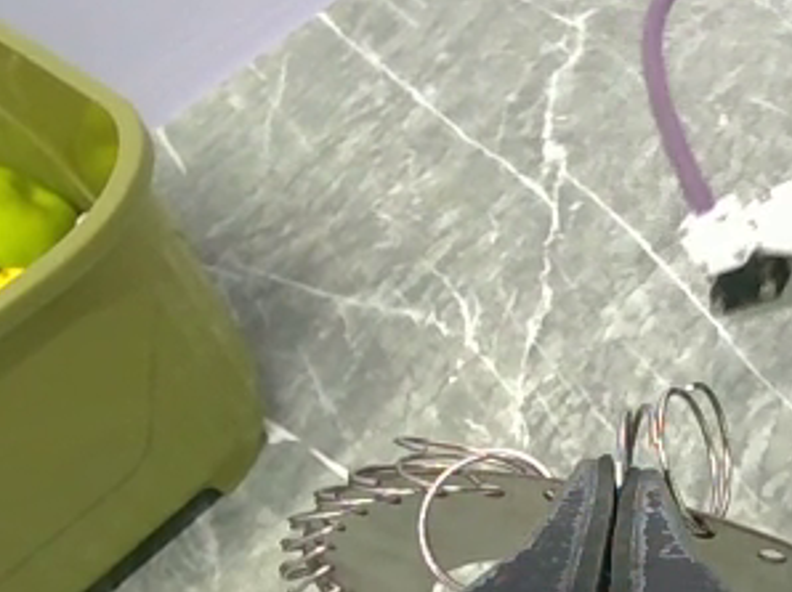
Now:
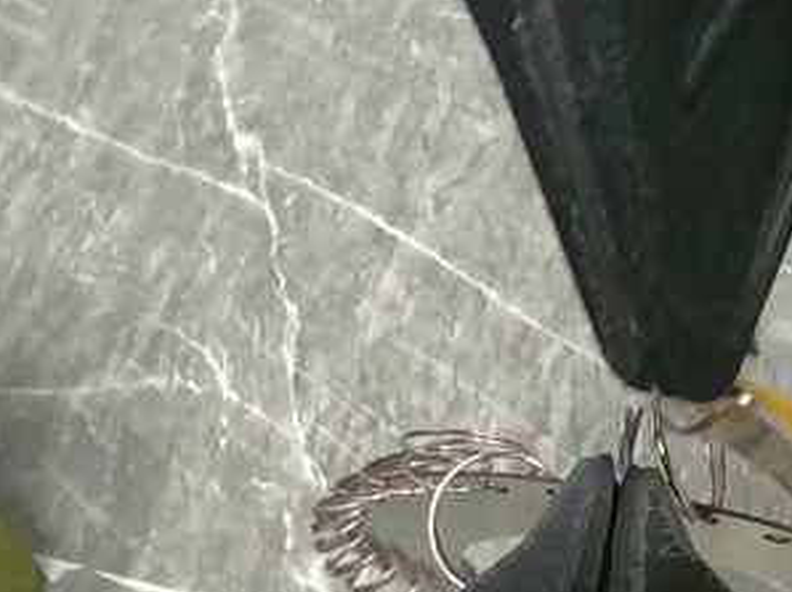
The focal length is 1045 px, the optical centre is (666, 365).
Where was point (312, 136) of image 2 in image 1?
[611, 162]
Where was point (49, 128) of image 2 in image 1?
[396, 93]
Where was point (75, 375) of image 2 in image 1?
[349, 288]
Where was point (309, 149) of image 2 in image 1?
[605, 172]
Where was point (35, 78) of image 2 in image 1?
[399, 53]
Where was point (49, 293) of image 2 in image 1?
[350, 218]
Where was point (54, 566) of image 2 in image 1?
[277, 432]
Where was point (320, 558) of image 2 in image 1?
hidden
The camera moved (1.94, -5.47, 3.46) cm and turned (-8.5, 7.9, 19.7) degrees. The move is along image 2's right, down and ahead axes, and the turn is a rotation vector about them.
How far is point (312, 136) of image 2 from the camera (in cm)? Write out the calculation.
Same point in image 1: (611, 162)
Lens distortion: small
Corrected for the turn = (611, 162) rotated by (8.5, -7.9, -19.7) degrees = (365, 50)
Disparity in y = 50 − 136 = -86 px
Pixels from centre = 50 − 365 = -315 px
Depth = (focal length × move down − pixels from centre × move ahead) ÷ disparity = (1045 × (-5.47) − (-315) × 3.46) ÷ (-86) = (-5716.15 − (-1089.9)) ÷ (-86) = -4626.25 ÷ (-86) = 53.8 cm
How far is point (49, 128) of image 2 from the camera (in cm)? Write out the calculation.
Same point in image 1: (396, 93)
Lens distortion: too large to triangulate
Estimated depth ≈ 59.4 cm
